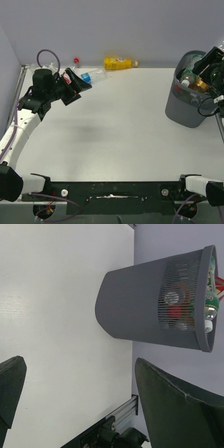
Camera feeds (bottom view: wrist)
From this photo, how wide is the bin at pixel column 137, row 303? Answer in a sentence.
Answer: The physical width of the bin at pixel column 137, row 303 comes out to 12.6 inches.
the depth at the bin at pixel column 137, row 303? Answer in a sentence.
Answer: The distance from the camera to the bin at pixel column 137, row 303 is 20.9 inches.
